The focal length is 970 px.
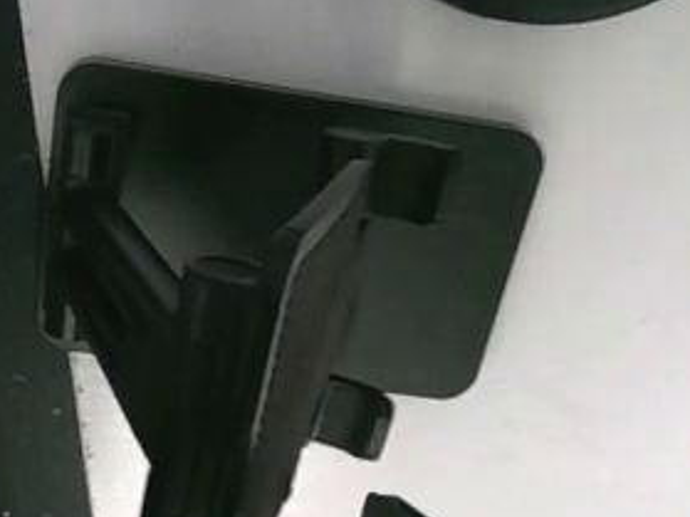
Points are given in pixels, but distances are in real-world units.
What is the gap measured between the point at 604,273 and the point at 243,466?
15.2cm

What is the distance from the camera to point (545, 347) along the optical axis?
265 millimetres

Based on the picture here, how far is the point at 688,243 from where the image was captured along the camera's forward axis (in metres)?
0.262

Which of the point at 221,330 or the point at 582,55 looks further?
the point at 582,55

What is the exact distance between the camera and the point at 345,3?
23.1cm

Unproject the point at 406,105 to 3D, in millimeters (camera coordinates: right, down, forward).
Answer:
(13, -35, 240)

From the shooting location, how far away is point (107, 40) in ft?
0.736

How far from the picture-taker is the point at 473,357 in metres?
0.259

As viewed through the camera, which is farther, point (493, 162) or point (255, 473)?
point (493, 162)

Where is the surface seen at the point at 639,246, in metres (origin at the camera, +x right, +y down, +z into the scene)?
(0.072, -0.002, 0.260)

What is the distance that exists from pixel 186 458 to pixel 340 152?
0.109m

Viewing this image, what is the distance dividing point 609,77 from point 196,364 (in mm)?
146

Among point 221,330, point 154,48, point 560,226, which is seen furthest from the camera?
point 560,226

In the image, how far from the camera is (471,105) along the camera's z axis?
0.242 meters

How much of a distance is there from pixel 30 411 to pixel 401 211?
11.0 cm

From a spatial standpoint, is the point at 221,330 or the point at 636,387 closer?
the point at 221,330

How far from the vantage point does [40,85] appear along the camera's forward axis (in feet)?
0.738

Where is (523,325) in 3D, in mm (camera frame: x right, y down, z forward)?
(45, 18, 262)

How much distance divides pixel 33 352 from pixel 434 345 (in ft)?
0.341

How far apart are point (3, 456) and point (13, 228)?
65 millimetres

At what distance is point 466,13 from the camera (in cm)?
23.5

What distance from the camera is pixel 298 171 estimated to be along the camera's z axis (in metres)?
0.239

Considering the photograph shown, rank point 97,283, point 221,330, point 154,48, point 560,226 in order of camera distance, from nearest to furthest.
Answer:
point 221,330 → point 97,283 → point 154,48 → point 560,226
